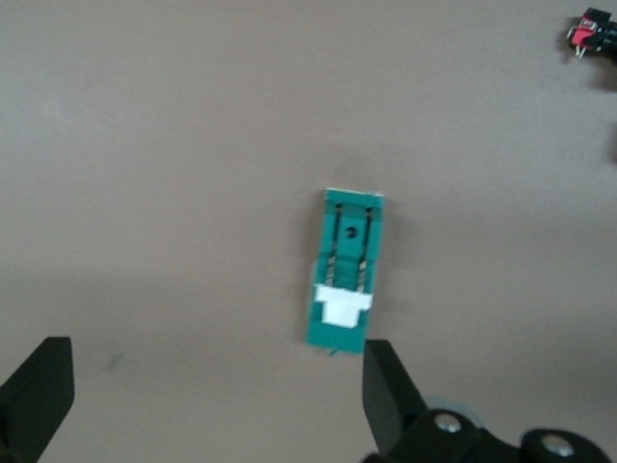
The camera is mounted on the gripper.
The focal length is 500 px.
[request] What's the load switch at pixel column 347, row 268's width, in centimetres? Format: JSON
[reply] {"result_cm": 4.4}
